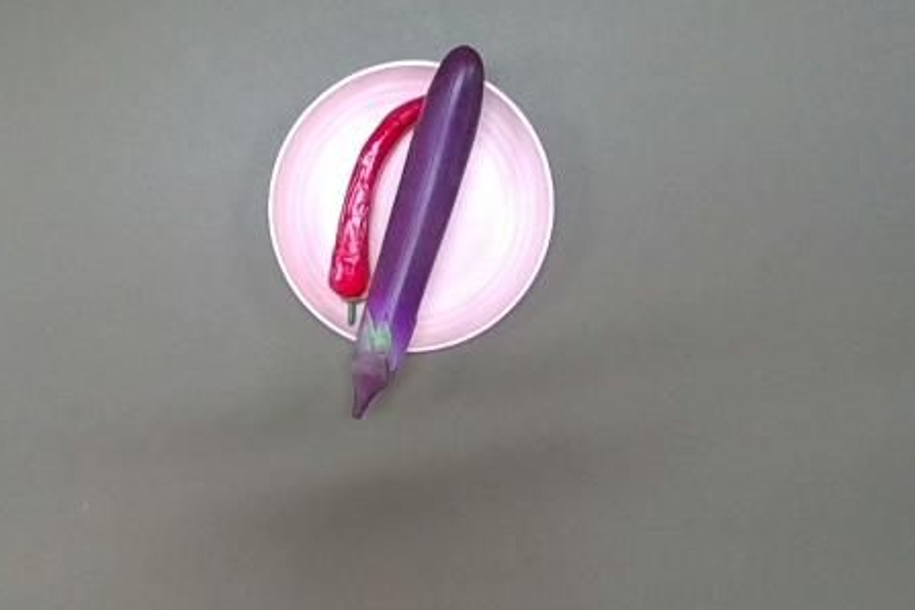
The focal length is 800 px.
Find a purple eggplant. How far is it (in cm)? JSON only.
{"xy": [451, 109], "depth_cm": 50.6}
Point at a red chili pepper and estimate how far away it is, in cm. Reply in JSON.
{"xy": [351, 269], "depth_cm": 55.7}
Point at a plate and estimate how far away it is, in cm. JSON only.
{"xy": [502, 224], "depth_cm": 56.1}
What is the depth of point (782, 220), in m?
0.555
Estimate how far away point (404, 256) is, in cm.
53.2
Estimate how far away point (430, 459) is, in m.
0.609
